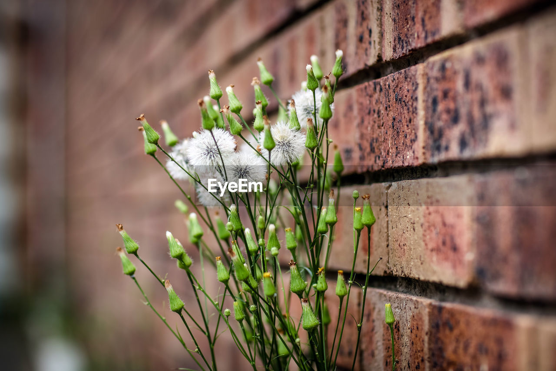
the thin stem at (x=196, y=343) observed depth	336 mm
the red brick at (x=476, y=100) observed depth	293 mm
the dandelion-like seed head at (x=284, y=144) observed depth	330 mm
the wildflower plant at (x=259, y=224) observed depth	341 mm
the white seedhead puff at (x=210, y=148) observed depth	333 mm
